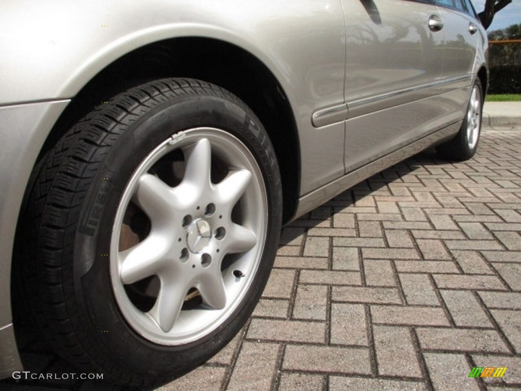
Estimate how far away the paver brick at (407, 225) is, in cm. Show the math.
Edge pixels: (383, 225), (430, 225)
Real span ~ 27.8 cm
Span in the image = 430 - 383 = 47 px
Focal length ~ 480 px
Distance from the camera = focal length * real span / span in the image = 480 * 27.8 / 47 = 283.9 cm
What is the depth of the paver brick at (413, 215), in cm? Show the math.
Edge pixels: (402, 214), (425, 214)
Real span ~ 14.5 cm
Span in the image = 425 - 402 = 23 px
Distance from the camera = focal length * real span / span in the image = 480 * 14.5 / 23 = 302.6 cm
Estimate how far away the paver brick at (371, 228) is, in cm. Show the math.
Edge pixels: (358, 229), (381, 229)
Real span ~ 13.1 cm
Span in the image = 381 - 358 = 23 px
Distance from the camera = focal length * real span / span in the image = 480 * 13.1 / 23 = 273.4 cm
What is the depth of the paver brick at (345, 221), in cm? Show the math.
Edge pixels: (333, 220), (354, 220)
Real span ~ 12.9 cm
Span in the image = 354 - 333 = 21 px
Distance from the camera = focal length * real span / span in the image = 480 * 12.9 / 21 = 294.9 cm
